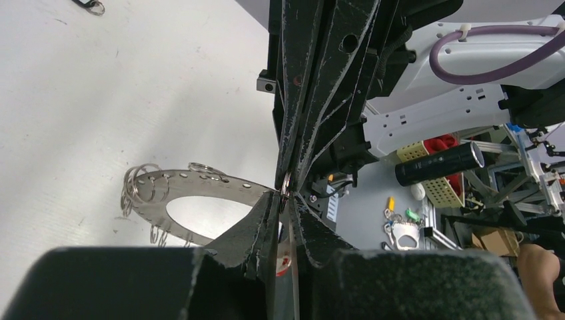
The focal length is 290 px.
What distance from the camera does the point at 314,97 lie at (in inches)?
5.94

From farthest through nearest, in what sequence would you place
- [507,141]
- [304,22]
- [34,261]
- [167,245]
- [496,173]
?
[496,173], [507,141], [167,245], [34,261], [304,22]

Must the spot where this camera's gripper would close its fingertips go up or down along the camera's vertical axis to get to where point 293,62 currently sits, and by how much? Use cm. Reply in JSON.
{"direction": "up", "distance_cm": 7.1}

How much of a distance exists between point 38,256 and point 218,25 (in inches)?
17.94

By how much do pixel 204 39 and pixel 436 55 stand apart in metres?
0.387

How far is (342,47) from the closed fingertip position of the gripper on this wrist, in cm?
8.5

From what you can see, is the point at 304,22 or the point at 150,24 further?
the point at 150,24

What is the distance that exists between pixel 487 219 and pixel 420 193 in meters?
2.980

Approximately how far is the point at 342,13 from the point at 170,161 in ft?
1.082

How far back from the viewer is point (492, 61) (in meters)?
0.303

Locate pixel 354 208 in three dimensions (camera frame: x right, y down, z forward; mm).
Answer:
(156, 105, 660)

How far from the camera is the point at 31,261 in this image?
0.282m

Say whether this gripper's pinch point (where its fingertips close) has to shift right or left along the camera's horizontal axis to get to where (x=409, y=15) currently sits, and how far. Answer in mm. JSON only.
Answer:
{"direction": "right", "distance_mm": 104}

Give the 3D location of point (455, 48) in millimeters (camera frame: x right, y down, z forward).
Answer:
(175, -118, 296)

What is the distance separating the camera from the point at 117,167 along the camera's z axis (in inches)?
14.12

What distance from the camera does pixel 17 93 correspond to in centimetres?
31.5

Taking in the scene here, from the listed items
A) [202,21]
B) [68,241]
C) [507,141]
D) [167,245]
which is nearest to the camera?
[68,241]

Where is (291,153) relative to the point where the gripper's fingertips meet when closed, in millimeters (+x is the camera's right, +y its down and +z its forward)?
(4, -23, 2)

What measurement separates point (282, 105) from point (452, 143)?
924mm

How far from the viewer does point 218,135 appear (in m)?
0.474

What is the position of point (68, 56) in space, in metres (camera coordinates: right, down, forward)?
(-0.273, -0.133, 0.360)

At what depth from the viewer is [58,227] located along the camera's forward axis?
0.303 m

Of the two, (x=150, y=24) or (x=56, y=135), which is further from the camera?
(x=150, y=24)

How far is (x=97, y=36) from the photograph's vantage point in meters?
0.391

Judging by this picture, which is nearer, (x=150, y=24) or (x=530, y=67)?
(x=530, y=67)

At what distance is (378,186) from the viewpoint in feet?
2.460

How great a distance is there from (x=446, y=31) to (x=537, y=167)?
10.192 feet
